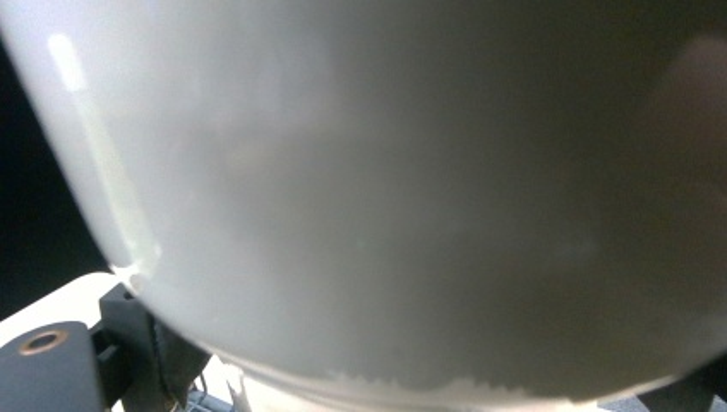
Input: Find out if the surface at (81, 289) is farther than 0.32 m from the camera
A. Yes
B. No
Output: A.
